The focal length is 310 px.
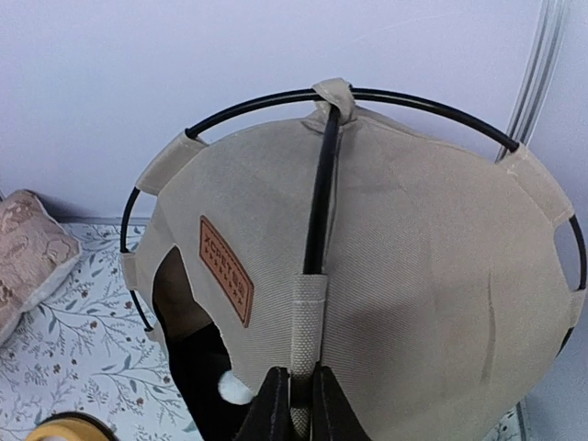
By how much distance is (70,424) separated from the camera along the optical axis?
0.29 metres

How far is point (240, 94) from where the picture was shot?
0.42 meters

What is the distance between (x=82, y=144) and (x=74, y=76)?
140 mm

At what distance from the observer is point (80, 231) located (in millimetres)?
588

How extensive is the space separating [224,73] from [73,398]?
1.768ft

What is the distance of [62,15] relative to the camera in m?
0.32

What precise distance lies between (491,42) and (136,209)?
2.284 feet

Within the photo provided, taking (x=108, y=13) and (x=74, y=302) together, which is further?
(x=74, y=302)

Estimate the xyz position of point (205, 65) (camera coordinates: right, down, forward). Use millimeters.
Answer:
(-127, -215, 391)

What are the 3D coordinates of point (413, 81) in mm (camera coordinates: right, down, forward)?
(167, -194, 391)

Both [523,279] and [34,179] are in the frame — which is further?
[34,179]

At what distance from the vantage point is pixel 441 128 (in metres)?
0.43

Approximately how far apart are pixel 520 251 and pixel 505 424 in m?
0.35

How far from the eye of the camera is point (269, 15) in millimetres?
340

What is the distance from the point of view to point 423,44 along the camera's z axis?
13.83 inches

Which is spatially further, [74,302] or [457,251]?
[74,302]

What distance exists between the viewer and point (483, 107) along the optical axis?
1.326 ft
